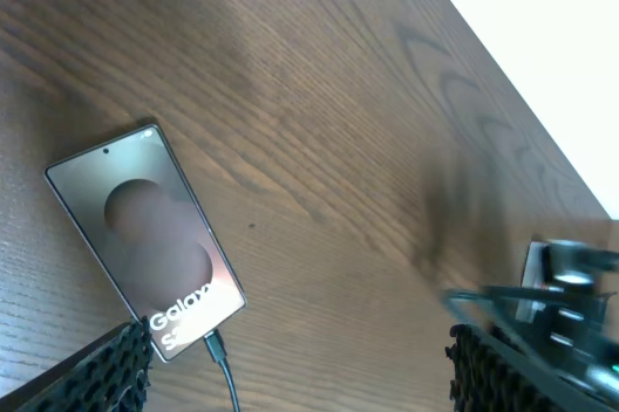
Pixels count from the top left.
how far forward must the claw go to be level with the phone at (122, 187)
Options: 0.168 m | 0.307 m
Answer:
0.168 m
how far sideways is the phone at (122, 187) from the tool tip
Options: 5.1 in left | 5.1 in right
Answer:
5.1 in left
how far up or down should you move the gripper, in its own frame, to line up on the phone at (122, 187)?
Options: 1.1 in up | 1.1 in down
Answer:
1.1 in down
